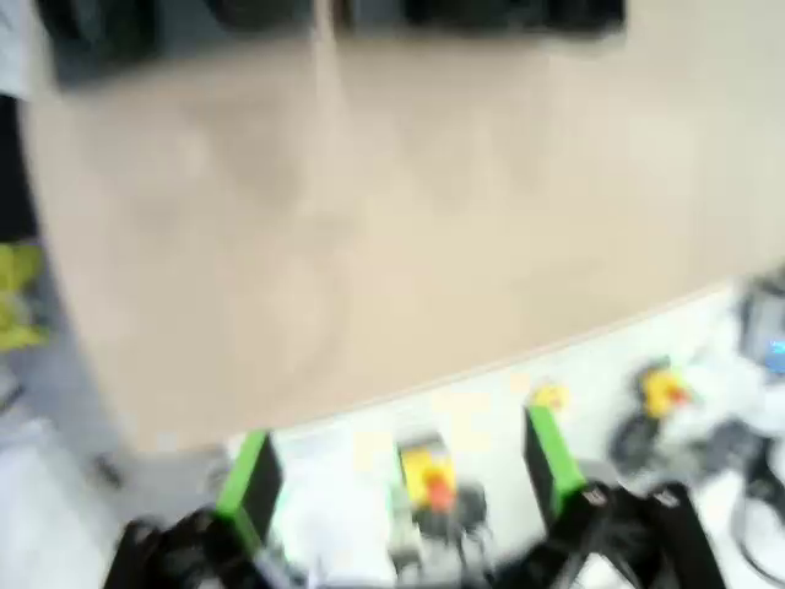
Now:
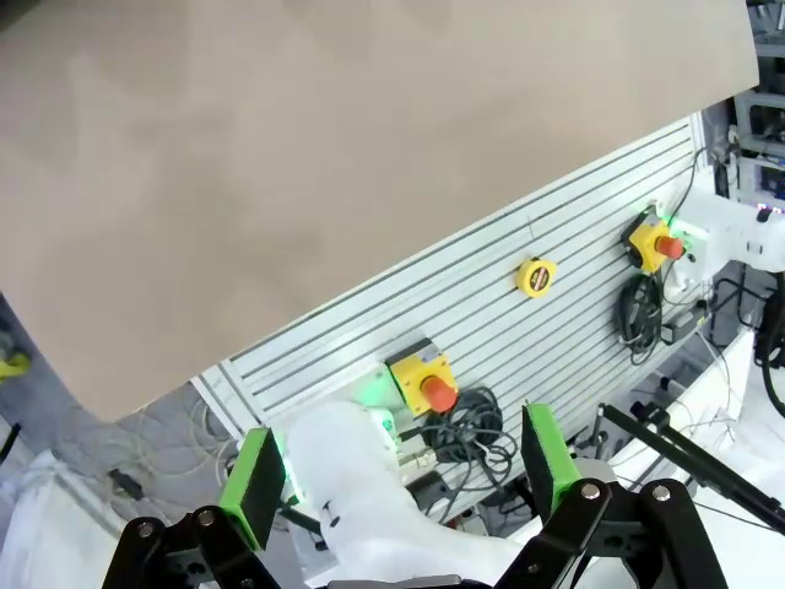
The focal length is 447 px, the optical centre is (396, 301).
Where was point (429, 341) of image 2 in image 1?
[440, 436]
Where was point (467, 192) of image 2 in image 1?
[511, 333]
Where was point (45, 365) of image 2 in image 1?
[66, 340]
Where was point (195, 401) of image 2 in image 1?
hidden
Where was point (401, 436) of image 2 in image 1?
[394, 511]
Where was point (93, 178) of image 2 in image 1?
[193, 248]
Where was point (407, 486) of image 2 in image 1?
[386, 554]
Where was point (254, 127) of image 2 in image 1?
[347, 243]
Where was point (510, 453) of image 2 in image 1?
[485, 545]
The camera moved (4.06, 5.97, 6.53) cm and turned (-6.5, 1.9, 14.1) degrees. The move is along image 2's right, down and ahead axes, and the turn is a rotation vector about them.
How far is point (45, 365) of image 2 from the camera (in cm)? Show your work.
Match in image 1: (66, 340)
Lens distortion: too large to triangulate
Depth by eye ≈ 109.5 cm
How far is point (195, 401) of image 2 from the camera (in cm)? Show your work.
Match in image 1: hidden, so can't triangulate
Depth by eye ≈ 133.8 cm
